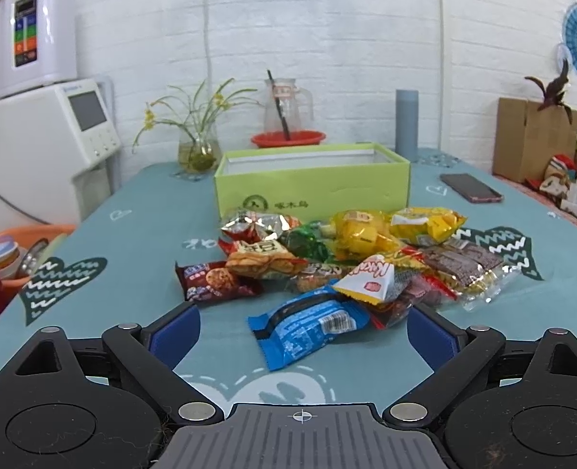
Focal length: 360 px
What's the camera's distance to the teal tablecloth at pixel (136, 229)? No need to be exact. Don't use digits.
twenty-two inches
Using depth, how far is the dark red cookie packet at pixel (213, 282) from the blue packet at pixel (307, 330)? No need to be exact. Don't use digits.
five inches
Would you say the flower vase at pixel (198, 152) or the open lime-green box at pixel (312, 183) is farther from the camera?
the flower vase
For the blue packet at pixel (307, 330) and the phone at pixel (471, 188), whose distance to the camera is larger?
the phone
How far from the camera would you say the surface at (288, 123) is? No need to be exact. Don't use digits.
thirty-five inches
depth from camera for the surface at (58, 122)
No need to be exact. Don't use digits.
twenty-seven inches
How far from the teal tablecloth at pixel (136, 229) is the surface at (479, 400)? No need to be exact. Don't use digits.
twenty-three inches
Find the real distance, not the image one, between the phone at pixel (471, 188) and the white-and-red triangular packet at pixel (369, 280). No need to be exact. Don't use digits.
eighteen inches
